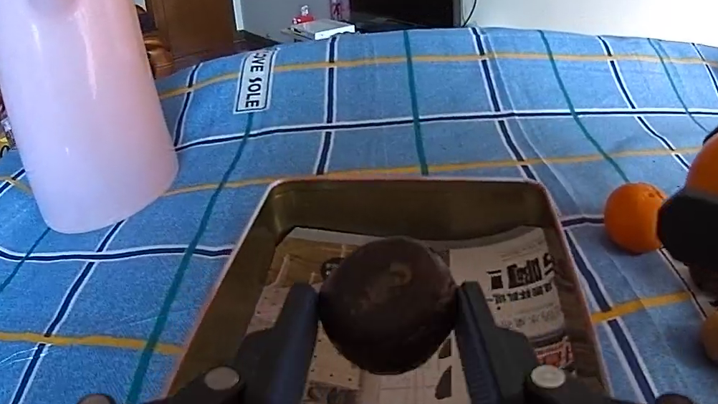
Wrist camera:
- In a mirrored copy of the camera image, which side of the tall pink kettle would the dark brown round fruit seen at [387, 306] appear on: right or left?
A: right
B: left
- B
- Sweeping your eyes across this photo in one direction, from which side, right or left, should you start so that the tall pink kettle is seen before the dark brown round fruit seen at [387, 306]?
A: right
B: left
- B
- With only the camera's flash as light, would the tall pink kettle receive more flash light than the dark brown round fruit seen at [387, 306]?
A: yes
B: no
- B
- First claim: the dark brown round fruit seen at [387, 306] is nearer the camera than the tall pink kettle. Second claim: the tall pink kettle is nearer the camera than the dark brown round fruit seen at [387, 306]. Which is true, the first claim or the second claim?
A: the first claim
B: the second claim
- A
